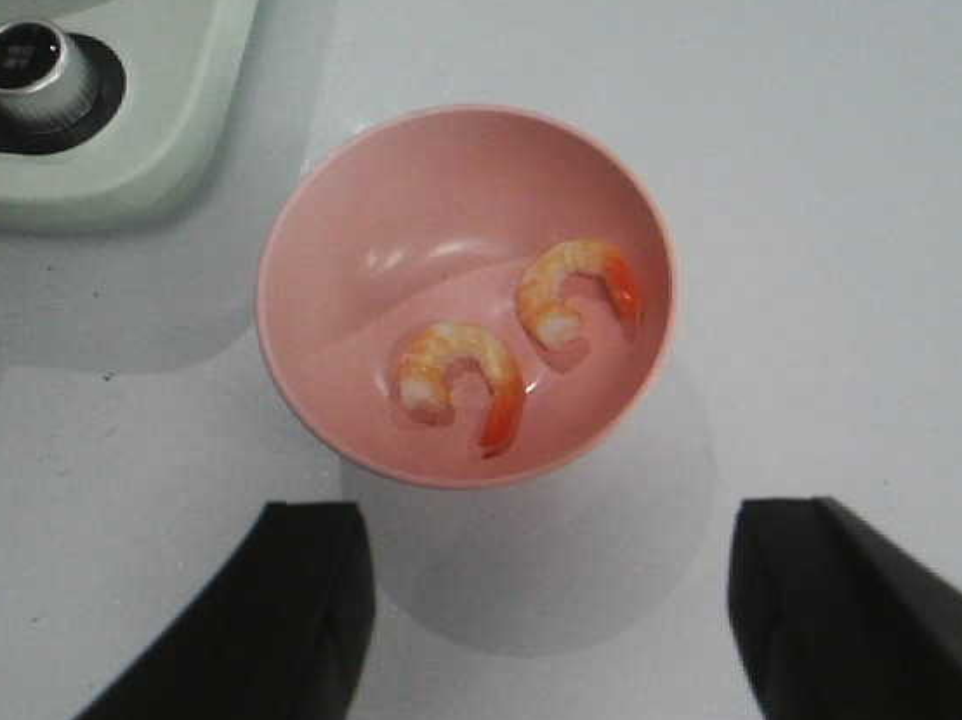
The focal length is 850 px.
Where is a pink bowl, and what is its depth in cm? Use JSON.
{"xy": [410, 231], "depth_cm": 32.1}
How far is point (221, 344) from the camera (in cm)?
33.2
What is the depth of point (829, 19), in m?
0.388
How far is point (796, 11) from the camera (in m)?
0.390
